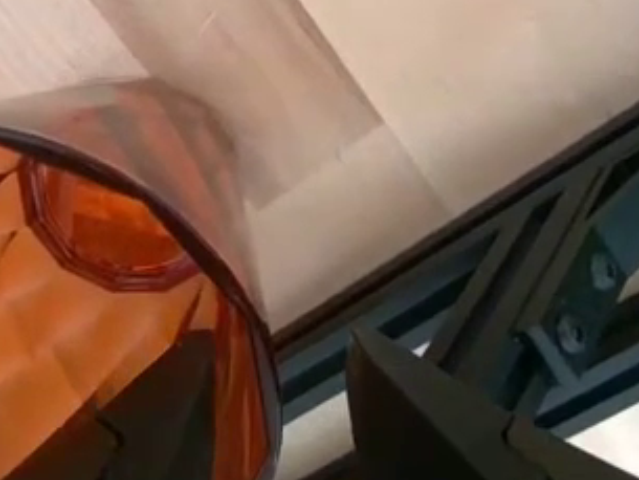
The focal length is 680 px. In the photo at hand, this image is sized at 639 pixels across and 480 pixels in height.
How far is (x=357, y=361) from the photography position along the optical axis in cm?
10.2

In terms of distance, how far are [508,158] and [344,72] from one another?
0.053 metres

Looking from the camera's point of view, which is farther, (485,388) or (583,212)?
(583,212)

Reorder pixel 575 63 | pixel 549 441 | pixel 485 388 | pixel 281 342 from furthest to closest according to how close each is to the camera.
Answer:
pixel 281 342 > pixel 575 63 > pixel 485 388 > pixel 549 441

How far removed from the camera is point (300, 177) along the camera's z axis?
0.199 metres

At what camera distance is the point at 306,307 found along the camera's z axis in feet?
0.711

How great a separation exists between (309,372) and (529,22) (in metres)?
0.116

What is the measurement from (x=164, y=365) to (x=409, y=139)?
128 millimetres

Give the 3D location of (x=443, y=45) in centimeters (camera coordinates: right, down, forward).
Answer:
(3.2, -5.2, 18.8)

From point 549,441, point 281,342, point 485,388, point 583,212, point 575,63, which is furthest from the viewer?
point 281,342

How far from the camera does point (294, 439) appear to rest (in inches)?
9.24

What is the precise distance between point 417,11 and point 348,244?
6.9cm

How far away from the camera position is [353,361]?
0.106 meters

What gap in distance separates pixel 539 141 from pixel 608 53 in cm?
2.8

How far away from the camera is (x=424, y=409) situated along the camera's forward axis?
7.9 centimetres

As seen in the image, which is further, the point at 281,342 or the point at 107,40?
the point at 281,342

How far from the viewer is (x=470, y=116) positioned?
0.196m

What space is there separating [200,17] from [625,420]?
187mm

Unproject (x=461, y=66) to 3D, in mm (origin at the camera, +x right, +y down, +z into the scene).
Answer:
(38, -47, 190)

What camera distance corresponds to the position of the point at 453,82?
192mm

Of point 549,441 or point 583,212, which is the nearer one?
point 549,441

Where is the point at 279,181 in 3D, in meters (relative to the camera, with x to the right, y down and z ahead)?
(-0.012, -0.017, 0.199)

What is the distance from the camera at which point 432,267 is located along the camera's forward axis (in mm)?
197
